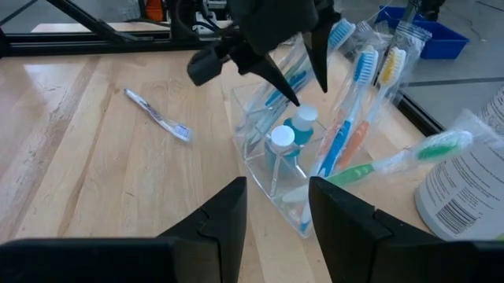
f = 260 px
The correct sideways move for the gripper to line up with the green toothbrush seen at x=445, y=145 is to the right.
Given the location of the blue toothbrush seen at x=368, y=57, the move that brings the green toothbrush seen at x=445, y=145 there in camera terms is 2.0 centimeters to the left, 7.5 centimeters up and 6.1 centimeters forward.
